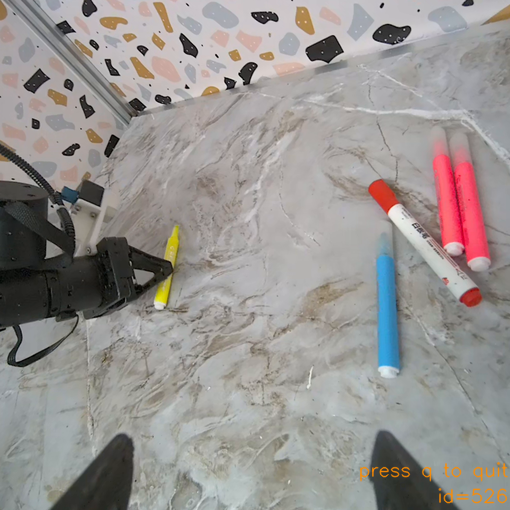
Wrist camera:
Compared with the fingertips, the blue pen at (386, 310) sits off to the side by 10.8 cm to the right.
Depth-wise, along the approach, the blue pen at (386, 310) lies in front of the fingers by 17.5 cm.
